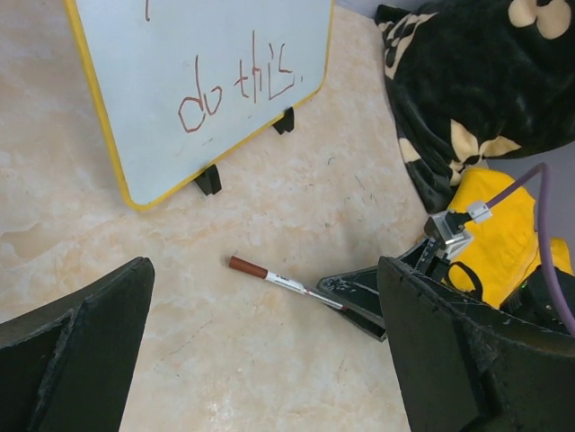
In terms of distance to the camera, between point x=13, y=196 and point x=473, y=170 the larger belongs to point x=473, y=170.
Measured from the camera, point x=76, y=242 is 12.9 inches away.
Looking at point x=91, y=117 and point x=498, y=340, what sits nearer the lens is point x=498, y=340.
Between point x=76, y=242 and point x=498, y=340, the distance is 13.3 inches.
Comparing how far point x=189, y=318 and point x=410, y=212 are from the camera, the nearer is point x=189, y=318.
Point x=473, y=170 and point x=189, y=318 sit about 20.7 inches from each other.
